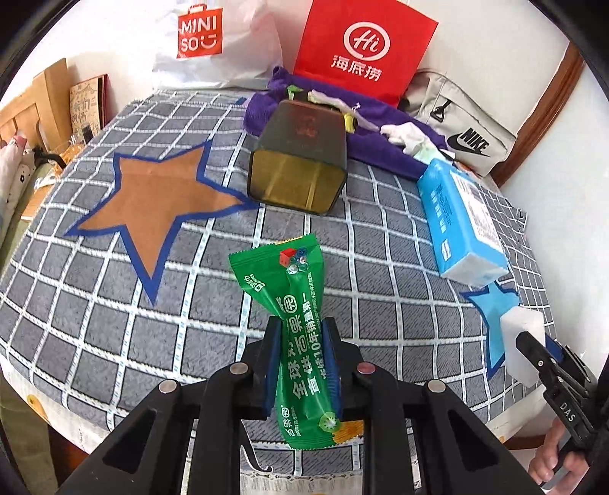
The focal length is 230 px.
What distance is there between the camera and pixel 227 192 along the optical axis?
0.681 ft

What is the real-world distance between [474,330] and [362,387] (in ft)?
0.716

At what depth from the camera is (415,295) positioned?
0.204 metres

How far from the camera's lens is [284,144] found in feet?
0.555

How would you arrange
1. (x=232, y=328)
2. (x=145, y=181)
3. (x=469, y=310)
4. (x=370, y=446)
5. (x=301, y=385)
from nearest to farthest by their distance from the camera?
(x=370, y=446) < (x=301, y=385) < (x=232, y=328) < (x=145, y=181) < (x=469, y=310)

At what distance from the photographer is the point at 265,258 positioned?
0.435 feet

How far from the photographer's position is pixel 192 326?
145mm

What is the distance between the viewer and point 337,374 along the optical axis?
7.9 cm

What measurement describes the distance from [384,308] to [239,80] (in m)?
0.414

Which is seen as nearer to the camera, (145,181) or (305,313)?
(305,313)

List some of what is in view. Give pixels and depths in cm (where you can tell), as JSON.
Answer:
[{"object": "grey Nike pouch", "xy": [457, 126], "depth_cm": 36.2}, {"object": "block", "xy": [521, 320]}, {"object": "dark open tin", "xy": [301, 160], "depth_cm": 16.9}, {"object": "green snack packet", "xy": [282, 274], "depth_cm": 12.9}, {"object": "grey checked blanket", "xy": [400, 305], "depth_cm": 19.5}, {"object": "purple cloth", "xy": [381, 114], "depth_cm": 37.6}]

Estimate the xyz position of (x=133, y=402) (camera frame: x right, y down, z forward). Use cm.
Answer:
(-11.3, 9.3, 10.7)

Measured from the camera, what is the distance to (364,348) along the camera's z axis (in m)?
0.169

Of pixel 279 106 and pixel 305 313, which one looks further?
pixel 279 106

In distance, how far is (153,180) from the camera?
0.193m

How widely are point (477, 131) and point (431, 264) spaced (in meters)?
0.423

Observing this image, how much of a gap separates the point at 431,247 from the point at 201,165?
0.275m

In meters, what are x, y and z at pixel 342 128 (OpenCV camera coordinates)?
(0.042, -0.139, 0.208)
